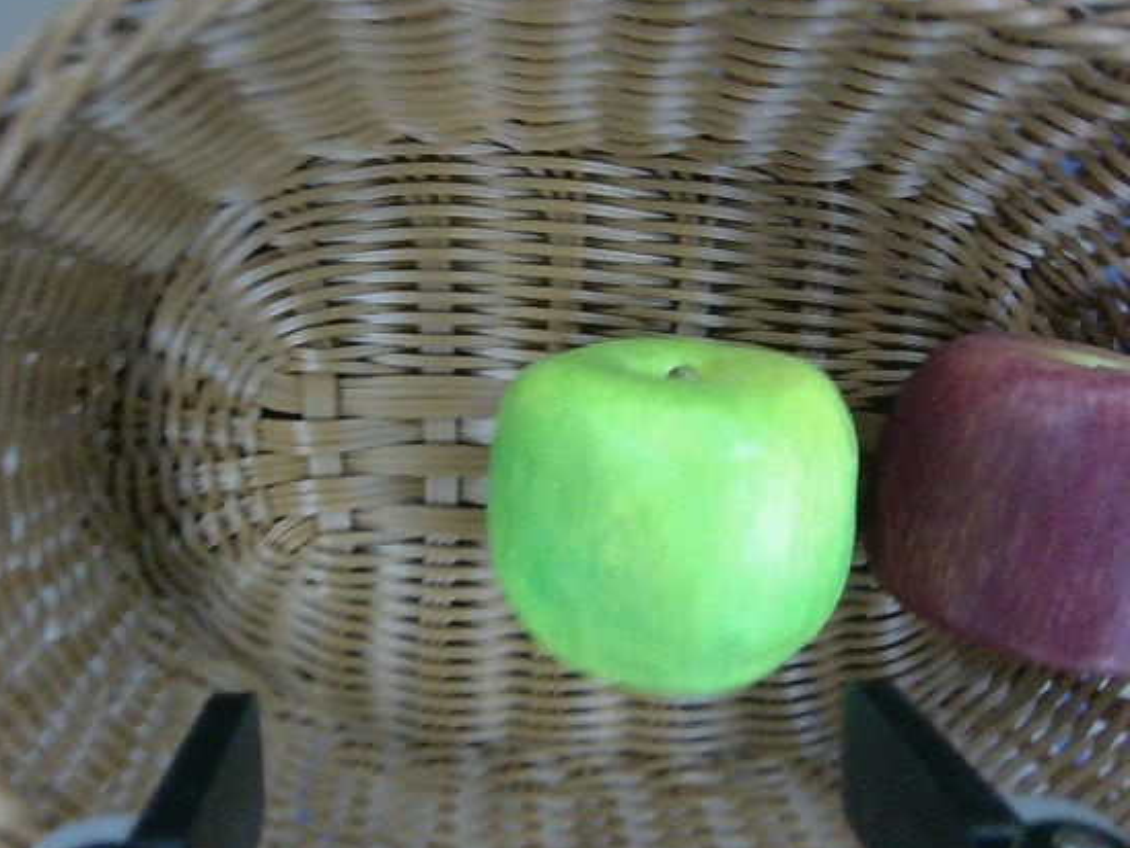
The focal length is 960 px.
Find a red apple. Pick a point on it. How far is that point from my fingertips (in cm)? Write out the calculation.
Where the fingertips would meet: pixel (546, 709), depth ≈ 16.0 cm
Red apple: pixel (999, 527), depth ≈ 20.5 cm
Forward = object depth − fingertip depth = 20.5 − 16.0 = 4.5 cm
Right of the fingertips ≈ 10.0 cm
Down from the fingertips ≈ -2.3 cm
Distance = √(forward² + right² + down²) = √(4.5² + 10.0² + (-2.3)²) = 11.2 cm
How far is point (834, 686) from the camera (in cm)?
27.4
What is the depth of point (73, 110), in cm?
17.9
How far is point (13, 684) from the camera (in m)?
0.21
